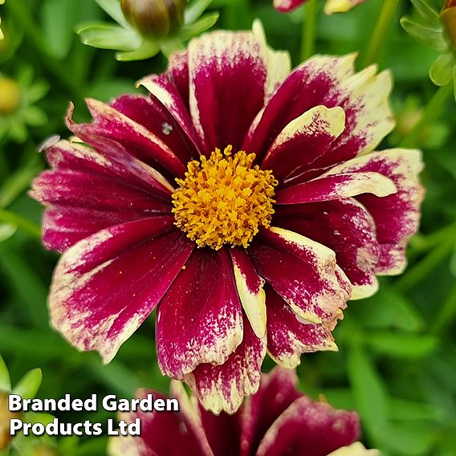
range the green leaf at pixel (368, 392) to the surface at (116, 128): 66 mm
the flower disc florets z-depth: 143 mm
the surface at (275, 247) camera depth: 142 mm
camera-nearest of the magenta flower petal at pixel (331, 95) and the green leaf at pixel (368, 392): the magenta flower petal
